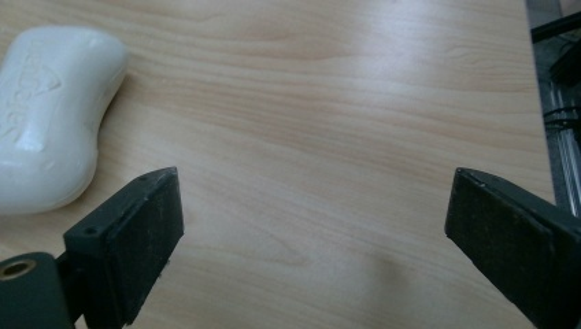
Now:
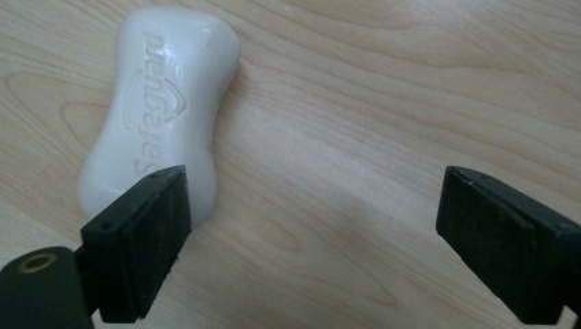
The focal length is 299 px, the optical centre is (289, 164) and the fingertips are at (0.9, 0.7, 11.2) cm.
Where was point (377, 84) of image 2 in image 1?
[262, 76]
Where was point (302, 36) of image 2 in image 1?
[193, 53]
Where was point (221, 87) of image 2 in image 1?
[105, 79]
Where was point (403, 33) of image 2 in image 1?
[282, 41]
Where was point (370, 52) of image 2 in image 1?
[254, 56]
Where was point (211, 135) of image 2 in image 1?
[96, 121]
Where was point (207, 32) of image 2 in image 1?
[92, 37]
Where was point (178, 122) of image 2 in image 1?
[49, 96]
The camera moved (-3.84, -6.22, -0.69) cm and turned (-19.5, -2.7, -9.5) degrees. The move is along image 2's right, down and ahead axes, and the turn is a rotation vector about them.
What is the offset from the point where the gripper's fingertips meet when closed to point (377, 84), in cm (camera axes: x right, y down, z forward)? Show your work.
In image 1: (262, 76)
Lens distortion: small
With the camera's turn undone = (262, 76) rotated by (19.5, 2.7, 9.5) degrees = (300, -55)
Disparity in y = -55 - 84 = -139 px
Pixels from centre = -55 - 164 = -219 px
Depth = (focal length * move down - pixels from centre * move ahead) / disparity = (299 * (-6.22) - (-219) * (-0.69)) / (-139) = (-1859.78 - 151.11) / (-139) = -2010.89 / (-139) = 14.5 cm
Right of the camera = (x - centre x) * depth / focal length = (377 - 289) * 14.5 / 299 = 4.3 cm
Down from the camera = (y - centre y) * depth / focal length = (84 - 164) * 14.5 / 299 = -3.9 cm
Offset = (right, down, depth) - fingertips = (4.3, -3.9, 14.5) - (0.9, 0.7, 11.2) = (3.4, -4.6, 3.3) cm
Is that point where the fingertips would close? no
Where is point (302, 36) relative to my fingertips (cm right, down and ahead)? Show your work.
In image 1: (193, 53)
Lens distortion: small
With the camera's turn undone = (193, 53) rotated by (19.5, 2.7, 9.5) degrees = (222, -100)
Disparity in y = -100 - 36 = -136 px
Pixels from centre = -100 - 164 = -264 px
Depth = (focal length * move down - pixels from centre * move ahead) / disparity = (299 * (-6.22) - (-264) * (-0.69)) / (-136) = (-1859.78 - 182.16) / (-136) = -2041.94 / (-136) = 15.0 cm
Right of the camera = (x - centre x) * depth / focal length = (302 - 289) * 15.0 / 299 = 0.7 cm
Down from the camera = (y - centre y) * depth / focal length = (36 - 164) * 15.0 / 299 = -6.4 cm
Offset = (right, down, depth) - fingertips = (0.7, -6.4, 15.0) - (0.9, 0.7, 11.2) = (-0.2, -7.1, 3.8) cm
Is that point where the fingertips would close? no
